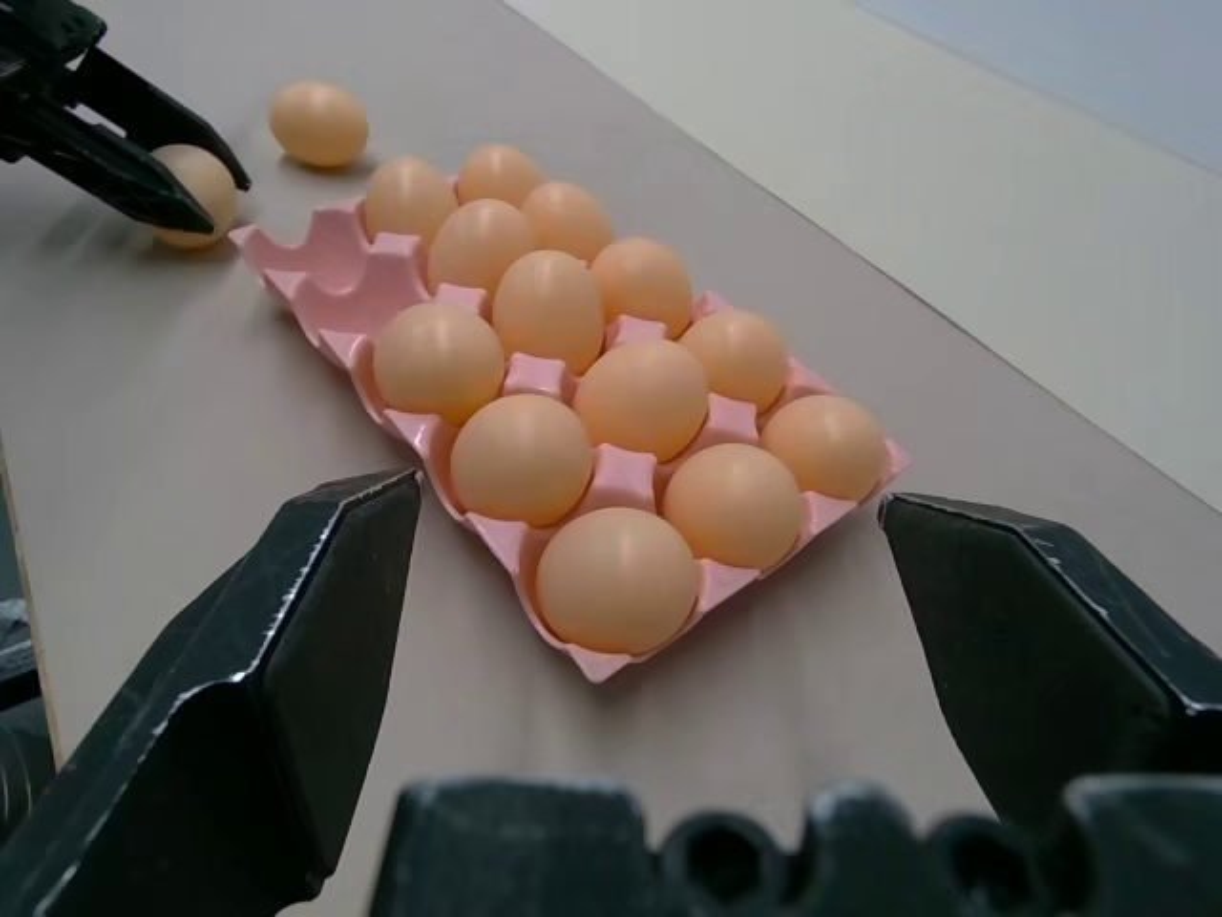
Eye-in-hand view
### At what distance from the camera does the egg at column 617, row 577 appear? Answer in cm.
About 19.1 centimetres.

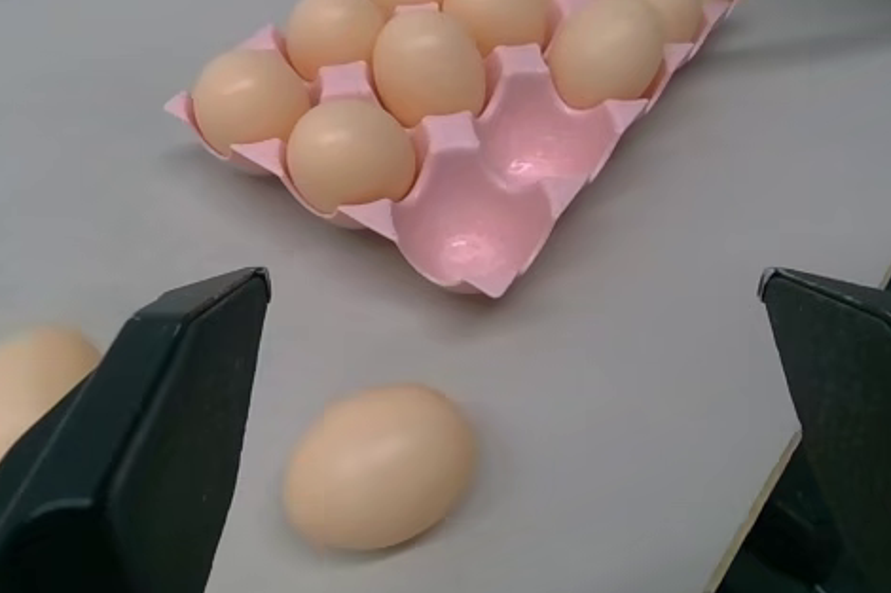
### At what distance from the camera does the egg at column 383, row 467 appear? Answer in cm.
About 17.2 centimetres.

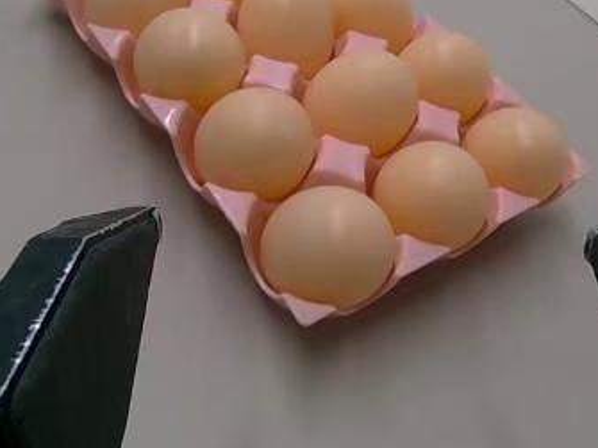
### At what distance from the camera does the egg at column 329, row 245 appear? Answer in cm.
About 21.1 centimetres.

